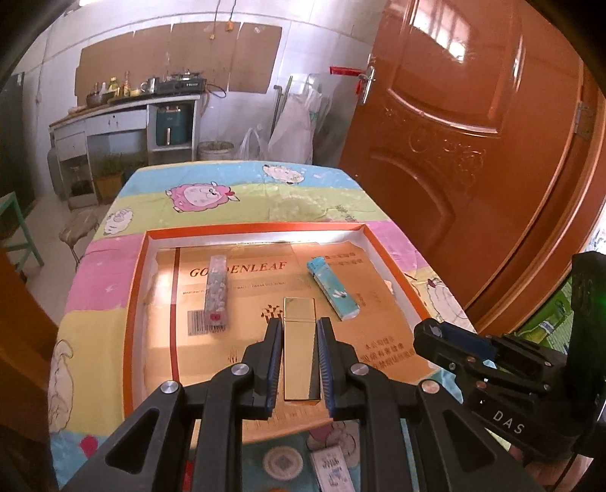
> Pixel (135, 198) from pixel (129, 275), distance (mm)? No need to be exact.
Approx. 199 millimetres
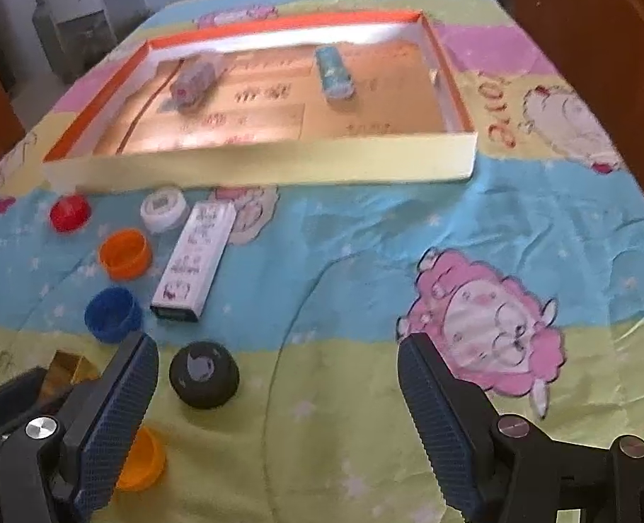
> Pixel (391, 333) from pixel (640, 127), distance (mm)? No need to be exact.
Approx. 615 millimetres
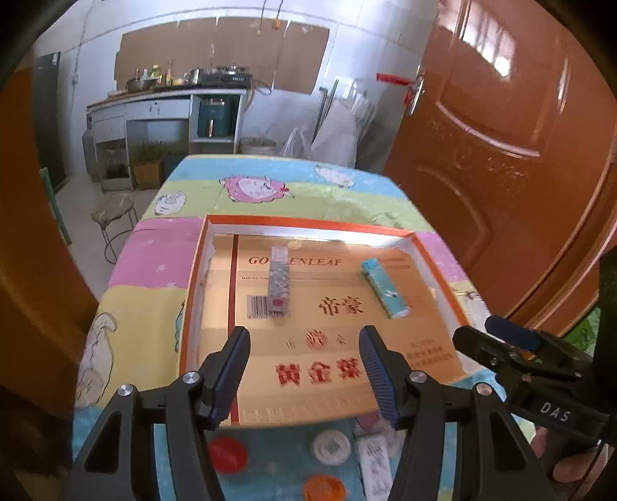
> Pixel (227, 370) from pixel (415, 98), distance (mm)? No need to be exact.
Approx. 1084 millimetres
